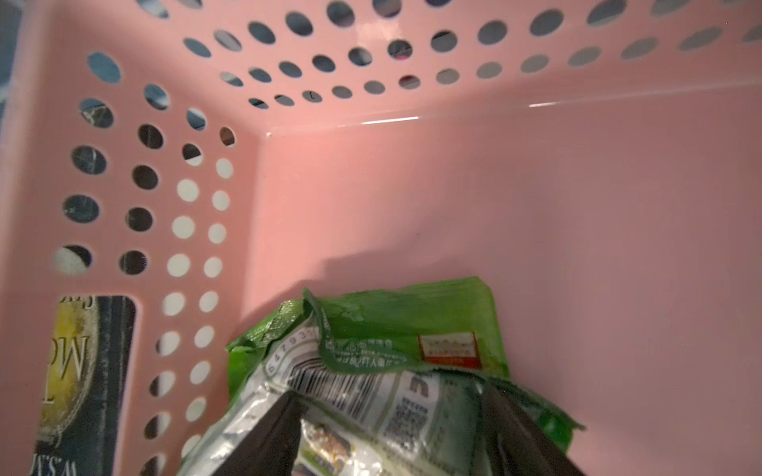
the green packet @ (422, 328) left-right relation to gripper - Right
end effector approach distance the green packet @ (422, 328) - 2.3 cm
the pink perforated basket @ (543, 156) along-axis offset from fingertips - 5.2 cm
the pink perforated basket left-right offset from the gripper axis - Right by 6.5 cm
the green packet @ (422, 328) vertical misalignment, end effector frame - Up by 1.0 cm
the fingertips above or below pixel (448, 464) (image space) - Above
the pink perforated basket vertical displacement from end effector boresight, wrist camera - Up by 7.0 cm
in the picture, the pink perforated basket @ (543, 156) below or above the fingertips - Above
